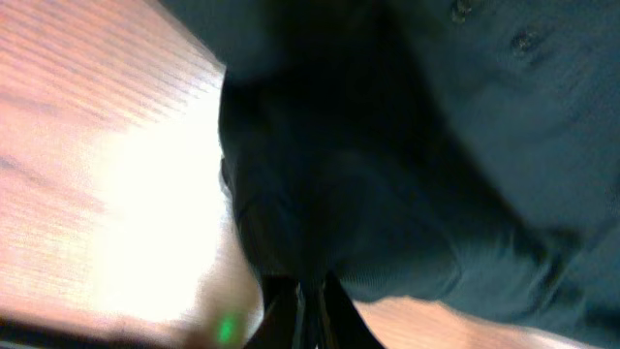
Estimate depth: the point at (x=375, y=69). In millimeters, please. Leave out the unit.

187

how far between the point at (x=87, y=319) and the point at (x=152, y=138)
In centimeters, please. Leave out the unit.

18.5

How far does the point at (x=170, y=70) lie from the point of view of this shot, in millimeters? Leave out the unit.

188

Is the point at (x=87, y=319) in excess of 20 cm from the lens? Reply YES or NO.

YES.

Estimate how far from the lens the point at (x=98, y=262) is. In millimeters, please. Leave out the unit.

244

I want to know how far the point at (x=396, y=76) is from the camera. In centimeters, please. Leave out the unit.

18.9

